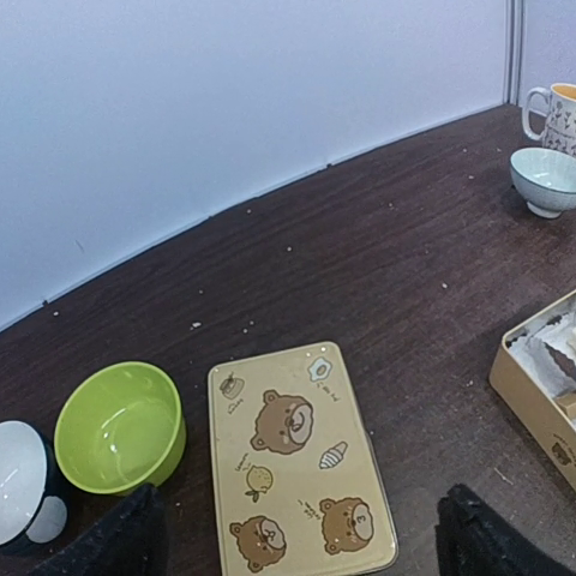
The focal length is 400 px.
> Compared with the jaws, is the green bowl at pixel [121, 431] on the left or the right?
left
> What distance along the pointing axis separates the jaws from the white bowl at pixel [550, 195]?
33.6 centimetres
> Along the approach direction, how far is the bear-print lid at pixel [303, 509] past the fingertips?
10.6 centimetres
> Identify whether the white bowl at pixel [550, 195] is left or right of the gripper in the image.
right
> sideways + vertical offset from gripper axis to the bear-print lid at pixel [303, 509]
right 0.1 centimetres, then down 14.4 centimetres
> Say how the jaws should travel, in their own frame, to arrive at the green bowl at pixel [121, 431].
left 15.4 centimetres, then down 14.3 centimetres, then forward 17.3 centimetres
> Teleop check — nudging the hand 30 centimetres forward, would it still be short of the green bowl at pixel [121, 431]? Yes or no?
no
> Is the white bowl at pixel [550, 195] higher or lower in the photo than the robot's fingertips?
higher
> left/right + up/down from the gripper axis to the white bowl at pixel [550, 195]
right 27.6 centimetres, then up 3.7 centimetres
